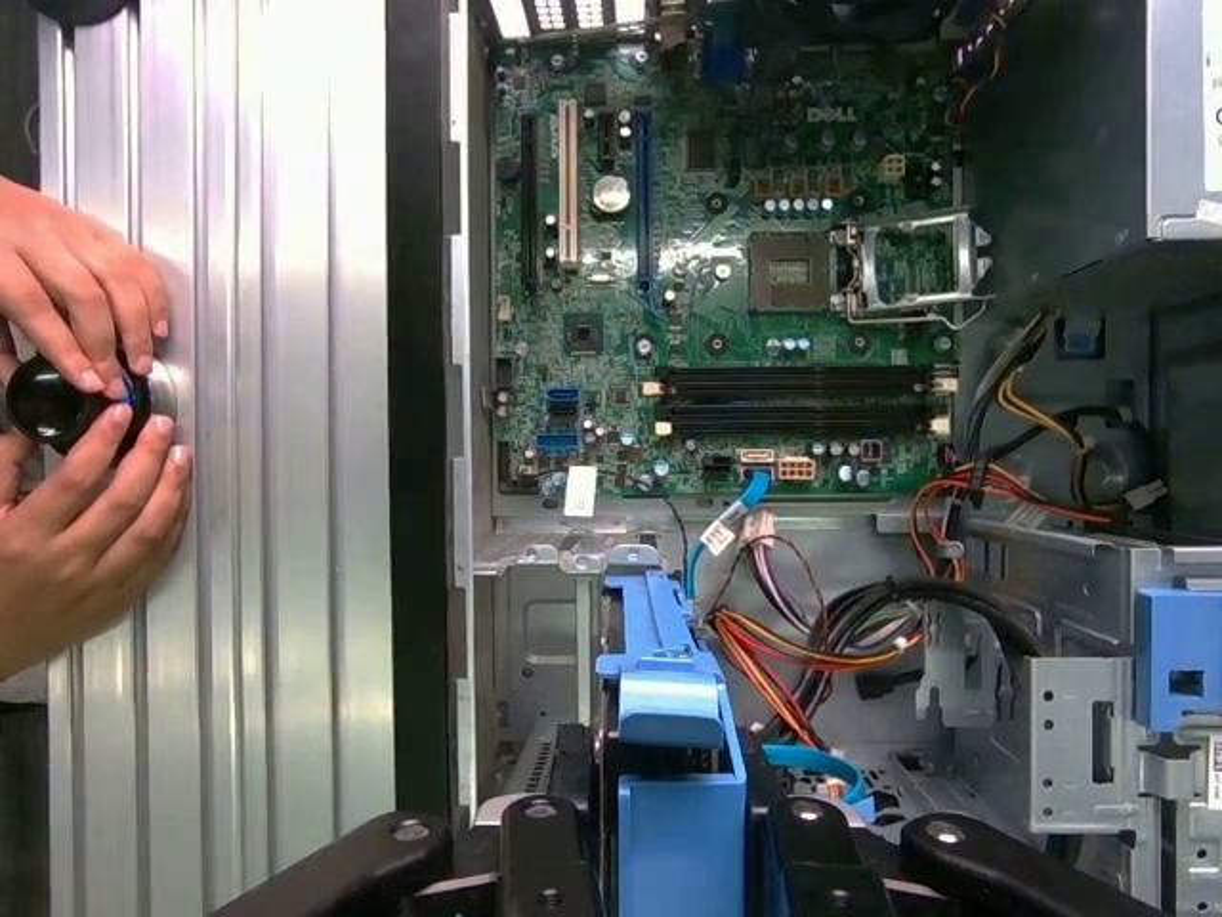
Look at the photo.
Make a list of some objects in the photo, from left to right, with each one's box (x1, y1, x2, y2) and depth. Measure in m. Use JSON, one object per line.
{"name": "green motherboard", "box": [493, 44, 957, 499], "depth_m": 0.404}
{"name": "blue cable", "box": [684, 472, 771, 600], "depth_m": 0.358}

